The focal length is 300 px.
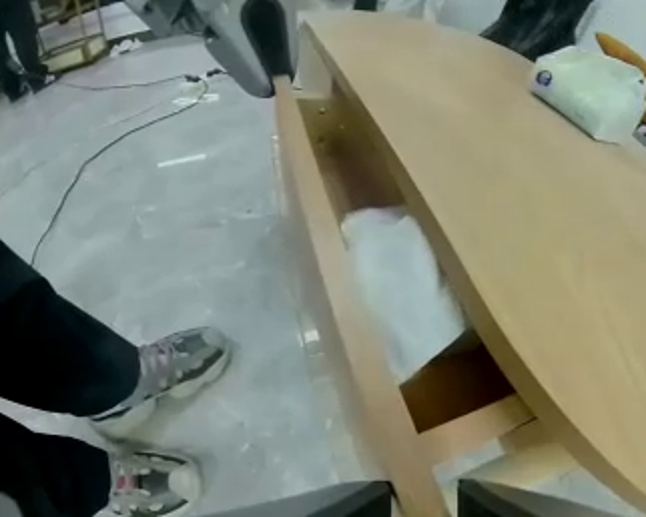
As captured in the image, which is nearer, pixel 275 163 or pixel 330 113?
pixel 330 113

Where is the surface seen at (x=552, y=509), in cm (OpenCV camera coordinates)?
(5.8, 6.7, 4.7)

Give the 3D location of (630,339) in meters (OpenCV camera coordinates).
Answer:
(0.144, 0.032, 0.092)

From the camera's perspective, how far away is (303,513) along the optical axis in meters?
0.066

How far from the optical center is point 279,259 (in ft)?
2.343

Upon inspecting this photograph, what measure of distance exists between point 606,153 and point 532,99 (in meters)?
0.126

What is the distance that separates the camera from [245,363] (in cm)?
55.5

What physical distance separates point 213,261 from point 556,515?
0.742m

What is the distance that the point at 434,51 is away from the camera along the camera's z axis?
42.2cm

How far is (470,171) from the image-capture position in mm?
176

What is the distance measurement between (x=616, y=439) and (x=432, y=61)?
0.452 meters

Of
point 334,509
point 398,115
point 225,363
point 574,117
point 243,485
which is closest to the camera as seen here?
point 334,509

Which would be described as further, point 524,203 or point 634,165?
point 634,165

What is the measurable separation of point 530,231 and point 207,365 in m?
0.540

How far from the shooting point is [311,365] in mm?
545

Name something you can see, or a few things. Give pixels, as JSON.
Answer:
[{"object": "white bag", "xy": [400, 287]}]

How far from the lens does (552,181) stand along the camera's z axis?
7.19 inches

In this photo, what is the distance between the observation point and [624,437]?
63mm
